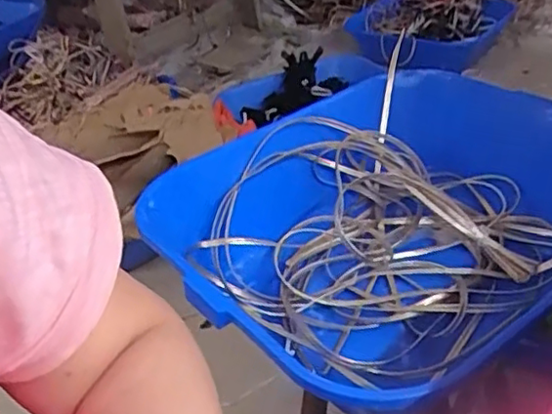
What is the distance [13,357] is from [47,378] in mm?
25

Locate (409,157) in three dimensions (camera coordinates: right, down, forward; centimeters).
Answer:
(22.6, -8.3, 107.9)

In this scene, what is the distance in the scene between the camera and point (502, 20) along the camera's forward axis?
2.682m

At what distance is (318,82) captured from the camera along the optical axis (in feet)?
8.163

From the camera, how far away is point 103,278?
10.89 inches

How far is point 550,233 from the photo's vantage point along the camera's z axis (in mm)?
939

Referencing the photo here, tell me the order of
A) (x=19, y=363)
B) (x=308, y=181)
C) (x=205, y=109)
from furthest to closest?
(x=205, y=109) > (x=308, y=181) > (x=19, y=363)

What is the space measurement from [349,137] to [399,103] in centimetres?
22.3

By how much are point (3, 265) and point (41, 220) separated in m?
0.025

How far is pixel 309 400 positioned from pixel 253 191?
0.372 meters

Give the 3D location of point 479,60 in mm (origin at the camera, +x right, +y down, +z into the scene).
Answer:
(879, -636, 2756)

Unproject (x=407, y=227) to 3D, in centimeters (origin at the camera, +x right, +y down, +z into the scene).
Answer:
(20.7, 3.1, 100.2)

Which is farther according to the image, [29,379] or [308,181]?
[308,181]

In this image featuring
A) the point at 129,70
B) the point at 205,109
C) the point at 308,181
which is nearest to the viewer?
the point at 308,181

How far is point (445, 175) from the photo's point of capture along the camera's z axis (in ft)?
3.628

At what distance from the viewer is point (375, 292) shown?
92.5cm

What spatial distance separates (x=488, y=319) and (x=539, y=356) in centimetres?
61.7

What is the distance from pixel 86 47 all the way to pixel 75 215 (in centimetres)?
247.0

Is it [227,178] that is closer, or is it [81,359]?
[81,359]

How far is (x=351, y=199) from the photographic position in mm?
1096

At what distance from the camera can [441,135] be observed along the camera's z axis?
1166 mm

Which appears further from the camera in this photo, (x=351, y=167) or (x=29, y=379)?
(x=351, y=167)

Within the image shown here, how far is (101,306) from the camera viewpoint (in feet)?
0.906
